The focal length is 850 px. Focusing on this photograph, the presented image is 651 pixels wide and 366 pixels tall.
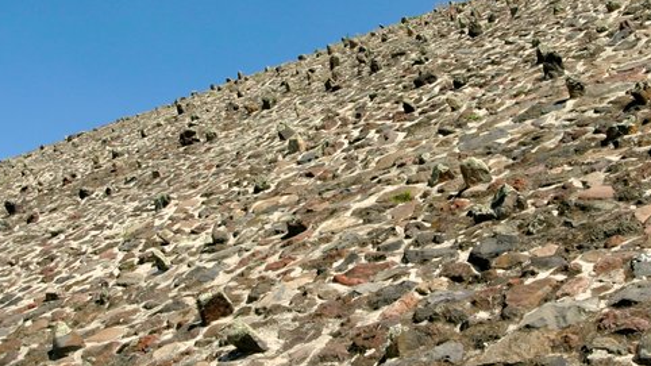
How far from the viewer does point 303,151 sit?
48.2 ft

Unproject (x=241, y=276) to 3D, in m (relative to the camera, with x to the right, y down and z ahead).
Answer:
(-0.95, 1.06, 9.68)

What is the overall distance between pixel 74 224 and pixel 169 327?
7.86 m

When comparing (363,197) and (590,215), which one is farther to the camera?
(363,197)

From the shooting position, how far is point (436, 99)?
46.8ft

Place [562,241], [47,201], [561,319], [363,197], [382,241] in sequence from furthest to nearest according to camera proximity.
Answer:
[47,201] → [363,197] → [382,241] → [562,241] → [561,319]

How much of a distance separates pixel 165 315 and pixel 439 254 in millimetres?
3262

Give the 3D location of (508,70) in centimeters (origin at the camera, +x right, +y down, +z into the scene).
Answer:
(310, -190, 1420)

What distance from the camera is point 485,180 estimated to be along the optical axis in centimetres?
943

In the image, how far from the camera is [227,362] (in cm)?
747

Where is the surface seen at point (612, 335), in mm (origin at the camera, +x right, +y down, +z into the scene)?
(1856, 987, 5335)

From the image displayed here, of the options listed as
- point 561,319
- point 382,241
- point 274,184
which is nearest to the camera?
point 561,319

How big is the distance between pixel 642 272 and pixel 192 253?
6.88 m

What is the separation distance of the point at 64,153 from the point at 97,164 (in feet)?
18.1

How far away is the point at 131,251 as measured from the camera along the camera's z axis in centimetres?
1281

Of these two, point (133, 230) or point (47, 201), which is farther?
point (47, 201)

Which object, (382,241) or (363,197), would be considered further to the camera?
(363,197)

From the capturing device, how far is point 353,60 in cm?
2174

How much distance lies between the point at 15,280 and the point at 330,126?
593 cm

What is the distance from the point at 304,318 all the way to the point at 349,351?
3.61 feet

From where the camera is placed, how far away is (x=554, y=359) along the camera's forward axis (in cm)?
535

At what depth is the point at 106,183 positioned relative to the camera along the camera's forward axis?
19.2m

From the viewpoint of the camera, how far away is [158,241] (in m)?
12.6
